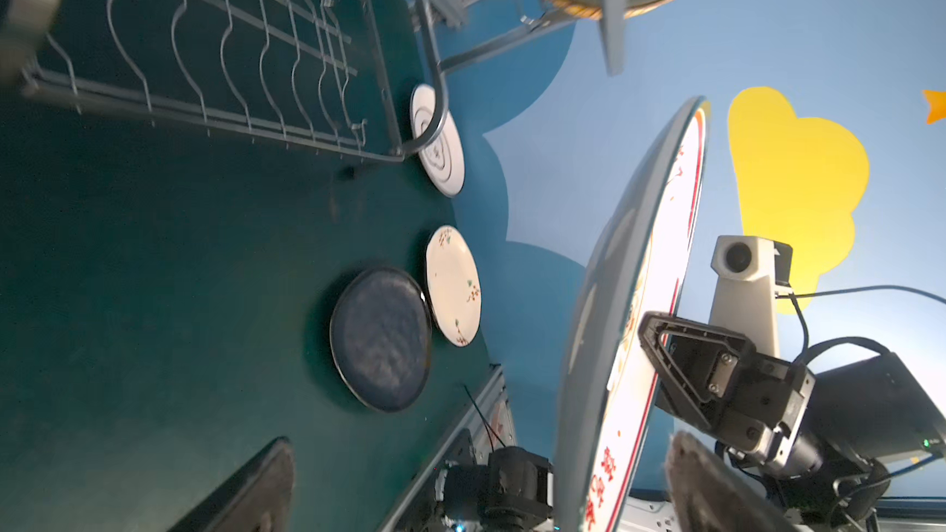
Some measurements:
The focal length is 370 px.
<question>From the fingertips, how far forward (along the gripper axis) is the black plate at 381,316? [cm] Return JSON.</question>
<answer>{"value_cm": 30.1}</answer>
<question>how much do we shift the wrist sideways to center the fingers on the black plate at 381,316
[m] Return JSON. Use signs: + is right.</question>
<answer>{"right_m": -0.116}</answer>
